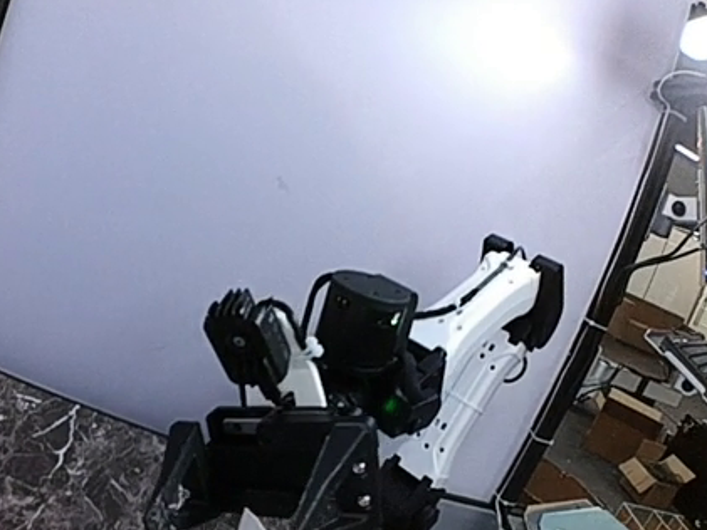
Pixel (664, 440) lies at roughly 3.378 m from the camera.
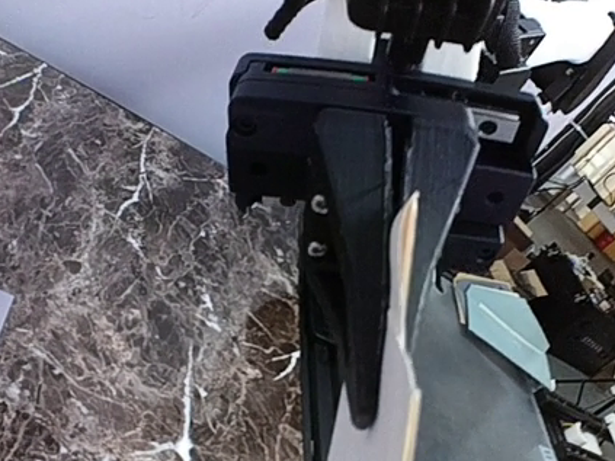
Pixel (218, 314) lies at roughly 0.470 m from the camera.
